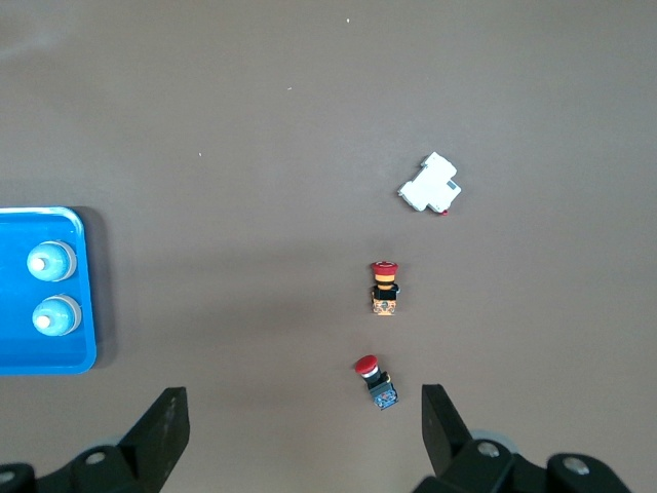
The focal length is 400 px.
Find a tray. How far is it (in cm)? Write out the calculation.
Location: (28, 351)
Edge pixels: (48, 207), (48, 374)
Span in the image = 374 - 207 = 167 px
Real span: about 26.7 cm
Distance from the camera = focal length * real span / span in the image = 400 * 26.7 / 167 = 64.0 cm
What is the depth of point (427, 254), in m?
0.608
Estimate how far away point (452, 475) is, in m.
0.095
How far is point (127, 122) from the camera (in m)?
0.603
